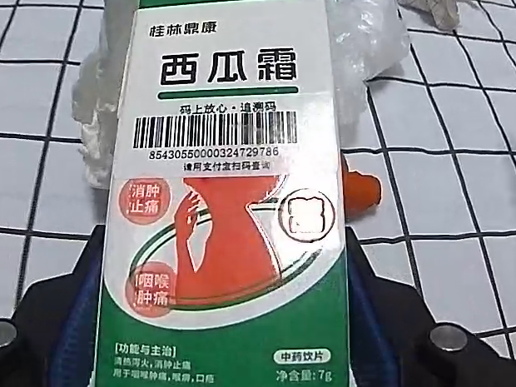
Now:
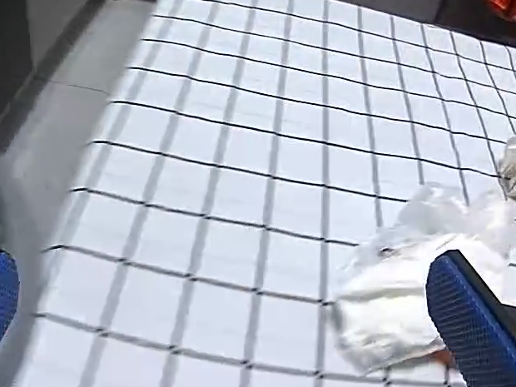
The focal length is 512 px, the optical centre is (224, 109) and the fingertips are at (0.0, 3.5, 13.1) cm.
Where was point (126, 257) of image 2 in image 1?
out of view
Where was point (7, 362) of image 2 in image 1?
out of view
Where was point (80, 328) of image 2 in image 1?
out of view
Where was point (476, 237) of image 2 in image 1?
[344, 38]
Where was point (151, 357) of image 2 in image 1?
out of view
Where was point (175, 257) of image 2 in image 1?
out of view
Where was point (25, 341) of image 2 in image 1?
out of view
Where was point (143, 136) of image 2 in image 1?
out of view
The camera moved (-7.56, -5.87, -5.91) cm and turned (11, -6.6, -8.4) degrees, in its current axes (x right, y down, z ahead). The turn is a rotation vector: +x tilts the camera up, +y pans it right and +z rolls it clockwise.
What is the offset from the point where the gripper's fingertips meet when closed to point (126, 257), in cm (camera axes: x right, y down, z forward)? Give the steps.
In image 1: out of view, so can't triangulate
Depth ≈ 28.6 cm
Right of the camera ≈ -5.7 cm
Down from the camera ≈ 8.6 cm
From the fingertips = (right, down, depth) - fingertips = (-5.7, 8.6, 28.6) - (0.0, 3.5, 13.1) = (-5.7, 5.1, 15.5) cm
Between the fingers? no
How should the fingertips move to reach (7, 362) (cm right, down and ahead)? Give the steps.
In image 1: out of view, so can't triangulate
Depth ≈ 21.0 cm
Right of the camera ≈ -10.5 cm
Down from the camera ≈ 12.3 cm
From the fingertips = (right, down, depth) - fingertips = (-10.5, 12.3, 21.0) - (0.0, 3.5, 13.1) = (-10.5, 8.8, 7.9) cm
Between the fingers? no
